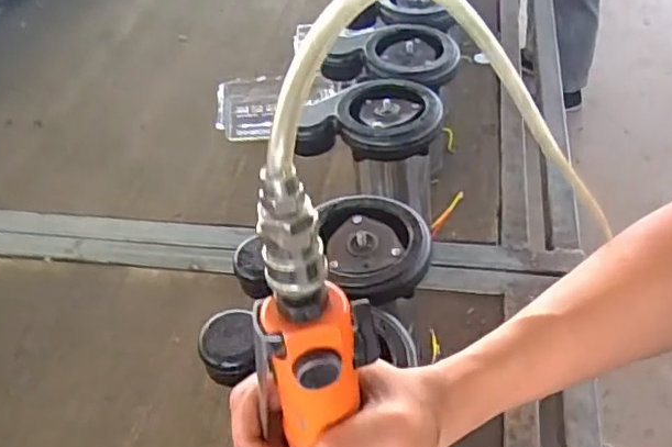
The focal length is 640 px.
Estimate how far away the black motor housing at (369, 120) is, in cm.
70.8
